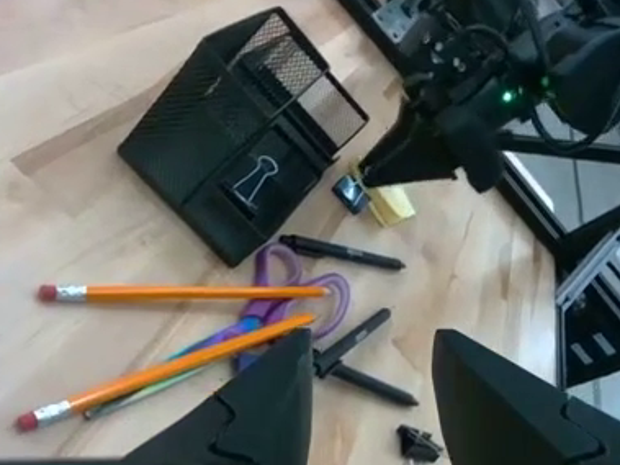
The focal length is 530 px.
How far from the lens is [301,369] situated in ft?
0.281

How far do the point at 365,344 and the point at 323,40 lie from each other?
38.1cm

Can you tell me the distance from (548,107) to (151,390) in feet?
0.975

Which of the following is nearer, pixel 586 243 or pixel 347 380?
pixel 347 380

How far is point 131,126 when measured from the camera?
0.314 m

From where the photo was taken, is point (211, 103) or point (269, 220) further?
point (269, 220)

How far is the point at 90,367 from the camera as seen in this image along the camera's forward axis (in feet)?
0.771

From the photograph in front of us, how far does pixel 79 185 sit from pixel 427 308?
278mm

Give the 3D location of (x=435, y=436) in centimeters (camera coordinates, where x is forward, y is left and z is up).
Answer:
(34.5, -8.4, -13.6)

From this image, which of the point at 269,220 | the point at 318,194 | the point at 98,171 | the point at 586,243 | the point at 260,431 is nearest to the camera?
the point at 260,431

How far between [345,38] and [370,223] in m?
0.296

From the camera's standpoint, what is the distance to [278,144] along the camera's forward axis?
1.250ft

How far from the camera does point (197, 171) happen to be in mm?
307

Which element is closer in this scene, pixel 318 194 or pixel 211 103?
pixel 211 103

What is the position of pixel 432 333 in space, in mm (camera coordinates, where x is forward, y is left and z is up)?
(417, -98, -81)

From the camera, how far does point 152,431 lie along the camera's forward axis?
0.237 m

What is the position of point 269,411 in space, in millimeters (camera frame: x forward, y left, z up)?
(69, 5, -24)

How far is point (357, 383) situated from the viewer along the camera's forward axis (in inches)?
12.64

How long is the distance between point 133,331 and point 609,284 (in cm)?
77.1

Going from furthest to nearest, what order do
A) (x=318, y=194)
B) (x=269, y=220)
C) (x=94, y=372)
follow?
(x=318, y=194), (x=269, y=220), (x=94, y=372)

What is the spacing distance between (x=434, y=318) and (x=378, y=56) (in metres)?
0.390

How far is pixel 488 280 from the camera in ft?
1.843

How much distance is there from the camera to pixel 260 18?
334mm
